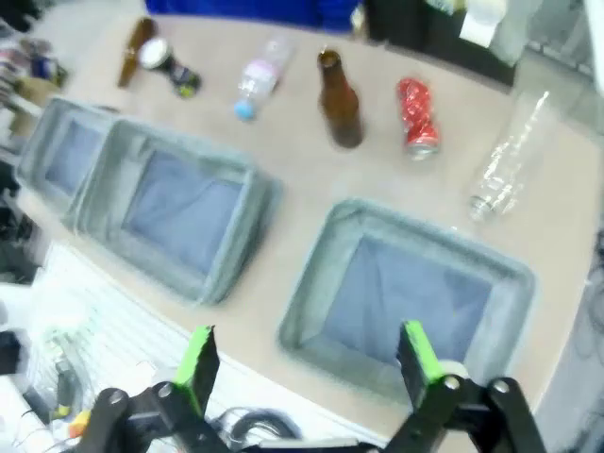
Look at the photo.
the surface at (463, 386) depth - 9.3 cm
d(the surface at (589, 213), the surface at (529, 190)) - 12.0 cm
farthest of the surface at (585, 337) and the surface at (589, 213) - the surface at (585, 337)
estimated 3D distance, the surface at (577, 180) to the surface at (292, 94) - 50.2 cm
